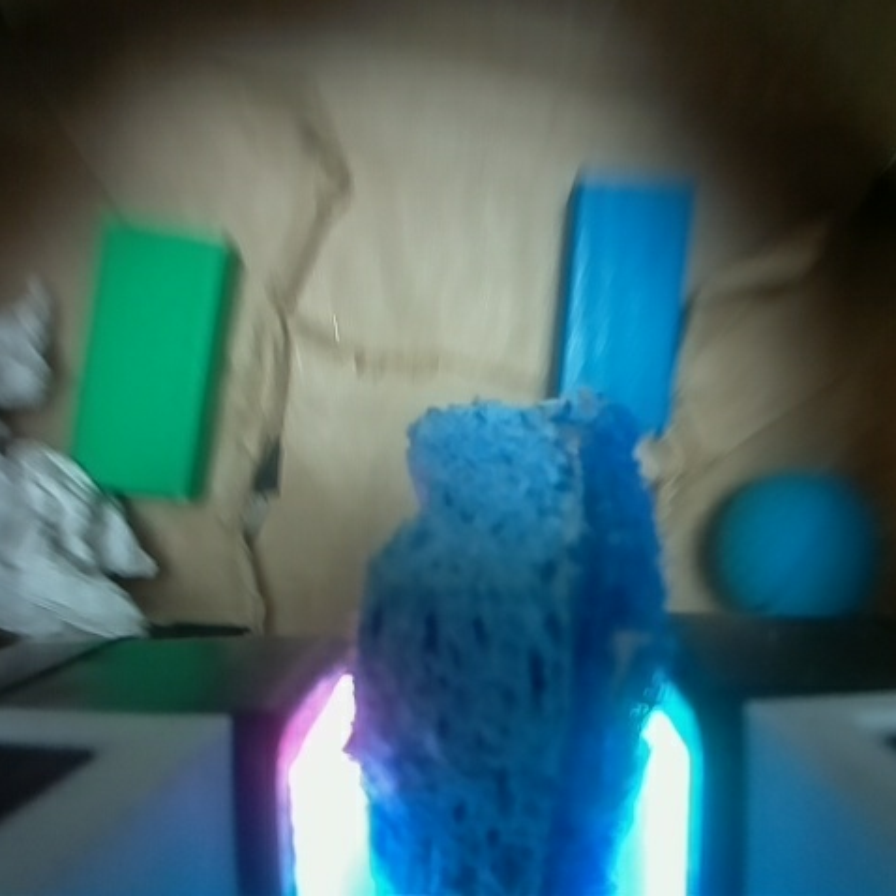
Edge to edge, how wide is the green block? A rough figure will do. -> It's about 3cm across.
Length of the green block? A rough figure will do. -> It measures roughly 6cm.
Need depth of the teal dimpled ball from the camera. A rough figure will do. -> Somewhere near 14cm.
Distance of the green block from the lens? A rough figure will do. -> That's 14cm.
